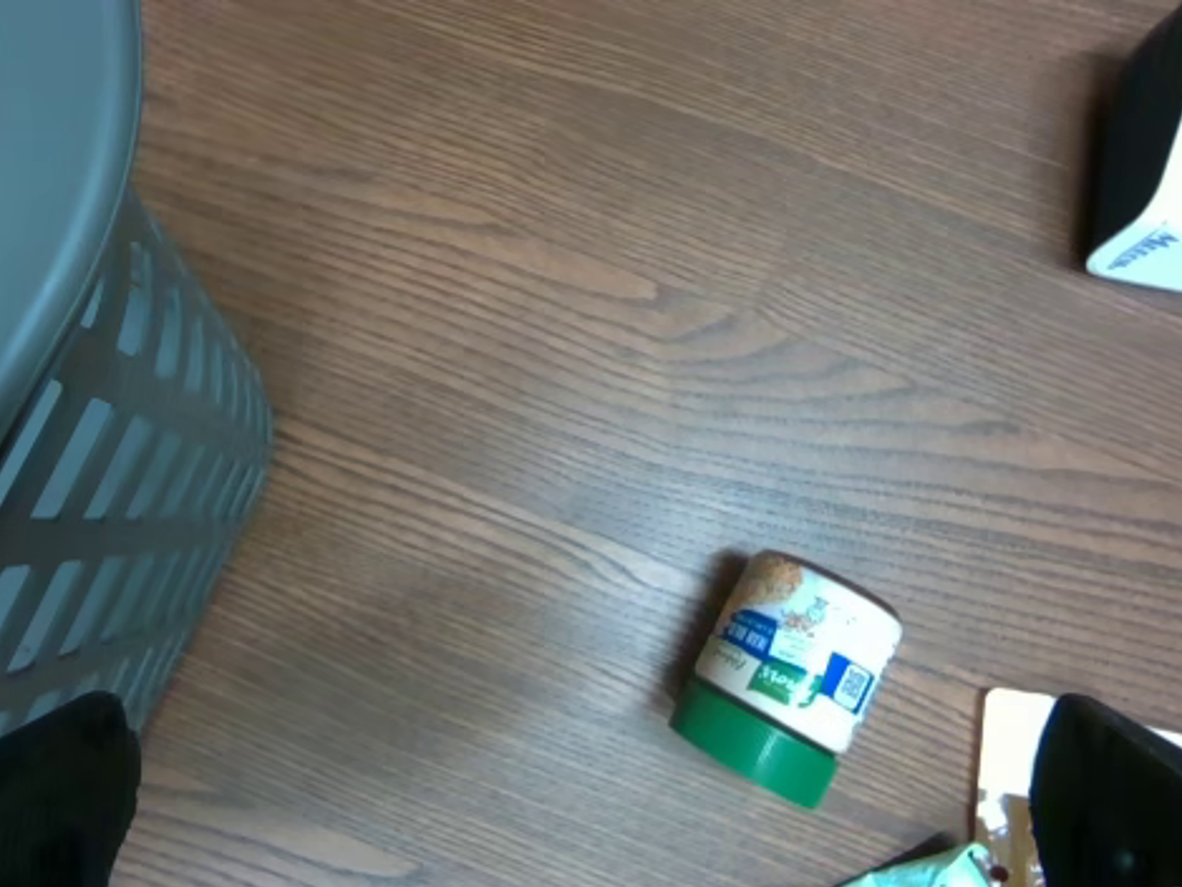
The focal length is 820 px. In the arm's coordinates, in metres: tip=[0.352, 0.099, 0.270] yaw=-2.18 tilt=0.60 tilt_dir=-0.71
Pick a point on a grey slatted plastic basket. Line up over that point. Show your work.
Grey slatted plastic basket: pixel (59, 449)
Spot straight below the gripper: (505, 614)
Offset right in the image ≈ -0.088 m
Offset up in the image ≈ 0.042 m
Image right, in the arm's axes = (cos(yaw), sin(yaw)) = (cos(-2.18), sin(-2.18)) = (-0.572, -0.820)
Image up, in the arm's axes = (-sin(yaw), cos(yaw)) = (0.820, -0.572)
Move = offset right × image right + offset up × image up = -0.088 × (-0.572, -0.820) + 0.042 × (0.820, -0.572) = (0.085, 0.048) m
Goal = tip + move = (0.352, 0.099) + (0.085, 0.048) = (0.437, 0.147) m
Distance to move = √(0.085² + 0.048²) = 0.098 m
Lined up to begin with (within 0.02 m)? 0.098 ≥ 0.02, so no
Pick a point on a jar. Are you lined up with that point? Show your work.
Jar: pixel (777, 696)
Spot straight below the gripper: (505, 614)
Offset right in the image ≈ 0.102 m
Offset up in the image ≈ -0.027 m
Image right, in the arm's axes = (cos(yaw), sin(yaw)) = (cos(-2.18), sin(-2.18)) = (-0.572, -0.820)
Image up, in the arm's axes = (-sin(yaw), cos(yaw)) = (0.820, -0.572)
Move = offset right × image right + offset up × image up = 0.102 × (-0.572, -0.820) + (-0.027) × (0.820, -0.572) = (-0.080, -0.068) m
Goal = tip + move = (0.352, 0.099) + (-0.080, -0.068) = (0.272, 0.031) m
Distance to move = √((-0.080)² + (-0.068)²) = 0.105 m
Lined up (within 0.02 m)? 0.105 ≥ 0.02, so no
